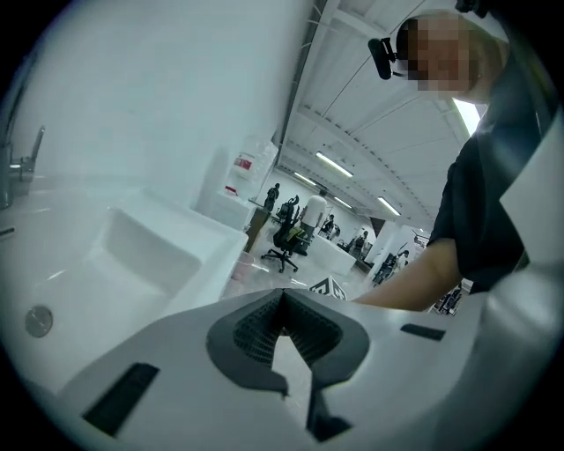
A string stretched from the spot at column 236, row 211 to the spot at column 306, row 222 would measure 2.6 m.
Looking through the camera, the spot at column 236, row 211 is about 0.9 m away.
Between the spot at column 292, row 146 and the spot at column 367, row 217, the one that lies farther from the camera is the spot at column 367, row 217.
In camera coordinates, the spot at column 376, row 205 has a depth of 4.7 m.
